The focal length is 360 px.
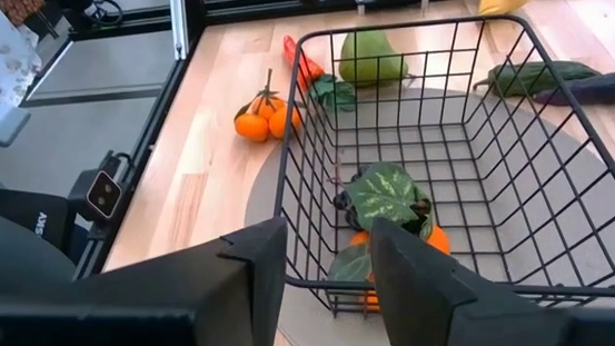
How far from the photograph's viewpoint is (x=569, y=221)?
0.33 metres

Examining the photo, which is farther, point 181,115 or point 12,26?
point 12,26

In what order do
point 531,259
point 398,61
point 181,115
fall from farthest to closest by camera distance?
point 181,115 > point 398,61 > point 531,259

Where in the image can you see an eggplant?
[602, 83]

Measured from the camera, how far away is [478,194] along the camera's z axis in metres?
0.37

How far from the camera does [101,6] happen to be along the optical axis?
27.60 inches

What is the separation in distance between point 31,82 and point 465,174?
2.38 meters

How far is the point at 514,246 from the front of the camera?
31.6cm

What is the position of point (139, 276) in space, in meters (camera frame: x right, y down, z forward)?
(-0.025, 0.015, 0.052)

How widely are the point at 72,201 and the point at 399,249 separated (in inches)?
15.59

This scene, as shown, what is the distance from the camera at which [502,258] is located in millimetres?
320

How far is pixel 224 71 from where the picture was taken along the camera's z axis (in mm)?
592

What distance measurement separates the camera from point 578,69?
1.434ft

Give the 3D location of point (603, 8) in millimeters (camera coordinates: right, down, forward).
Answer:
(436, -243, 554)

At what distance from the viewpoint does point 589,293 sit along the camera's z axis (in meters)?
0.18

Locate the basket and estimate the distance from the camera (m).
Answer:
[457,145], 0.414 m

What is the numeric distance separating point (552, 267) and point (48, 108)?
7.546 feet

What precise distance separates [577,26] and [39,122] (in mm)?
2184

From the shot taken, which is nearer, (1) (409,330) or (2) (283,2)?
(1) (409,330)
